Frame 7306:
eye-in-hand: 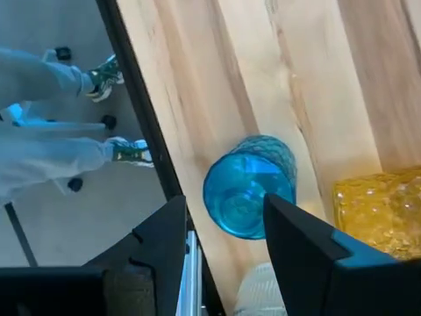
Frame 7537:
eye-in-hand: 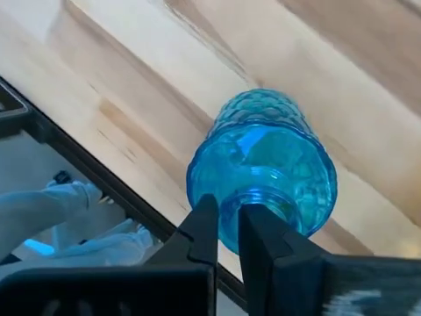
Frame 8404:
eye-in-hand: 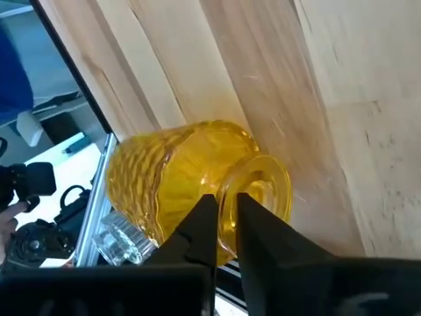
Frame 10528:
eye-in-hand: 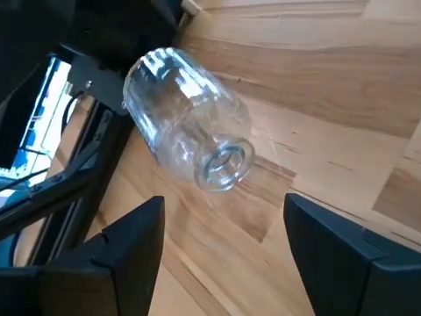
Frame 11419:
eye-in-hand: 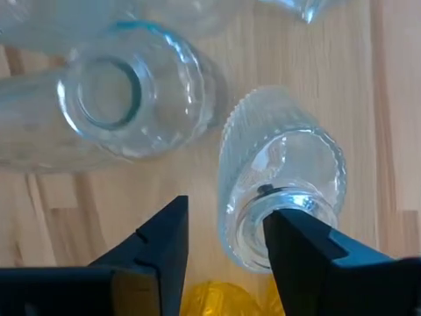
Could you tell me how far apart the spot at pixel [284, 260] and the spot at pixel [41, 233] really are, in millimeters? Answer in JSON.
{"estimate_mm": 293}
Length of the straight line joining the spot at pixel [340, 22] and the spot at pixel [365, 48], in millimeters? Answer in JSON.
{"estimate_mm": 25}
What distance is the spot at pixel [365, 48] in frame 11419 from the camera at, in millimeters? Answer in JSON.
{"estimate_mm": 201}
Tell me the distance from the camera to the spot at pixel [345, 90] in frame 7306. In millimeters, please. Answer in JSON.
{"estimate_mm": 237}
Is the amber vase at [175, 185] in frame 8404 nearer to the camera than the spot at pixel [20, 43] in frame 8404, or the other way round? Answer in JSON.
{"estimate": "amber vase at [175, 185] in frame 8404"}
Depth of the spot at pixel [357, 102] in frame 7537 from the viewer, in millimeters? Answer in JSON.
{"estimate_mm": 192}
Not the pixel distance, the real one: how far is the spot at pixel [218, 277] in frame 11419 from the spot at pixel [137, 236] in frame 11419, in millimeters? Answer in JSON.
{"estimate_mm": 156}
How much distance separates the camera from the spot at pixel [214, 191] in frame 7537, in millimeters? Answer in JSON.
{"estimate_mm": 120}
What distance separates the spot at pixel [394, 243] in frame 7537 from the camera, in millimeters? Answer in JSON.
{"estimate_mm": 211}
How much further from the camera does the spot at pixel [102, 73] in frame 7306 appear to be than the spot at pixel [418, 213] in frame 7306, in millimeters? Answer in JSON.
{"estimate_mm": 976}
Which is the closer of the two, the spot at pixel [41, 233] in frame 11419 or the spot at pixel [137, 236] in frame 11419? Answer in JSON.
{"estimate": "spot at pixel [137, 236] in frame 11419"}
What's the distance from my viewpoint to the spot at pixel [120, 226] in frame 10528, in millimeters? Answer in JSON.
{"estimate_mm": 76}
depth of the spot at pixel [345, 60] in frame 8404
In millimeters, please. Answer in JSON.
{"estimate_mm": 104}
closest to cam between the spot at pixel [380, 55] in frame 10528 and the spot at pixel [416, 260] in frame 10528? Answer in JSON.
{"estimate": "spot at pixel [416, 260] in frame 10528"}
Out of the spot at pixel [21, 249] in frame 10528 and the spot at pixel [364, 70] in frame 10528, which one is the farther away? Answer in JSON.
{"estimate": "spot at pixel [21, 249] in frame 10528"}
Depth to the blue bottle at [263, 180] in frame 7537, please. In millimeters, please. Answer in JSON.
{"estimate_mm": 113}
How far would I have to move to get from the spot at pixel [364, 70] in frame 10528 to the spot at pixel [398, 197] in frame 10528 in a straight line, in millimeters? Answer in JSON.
{"estimate_mm": 64}
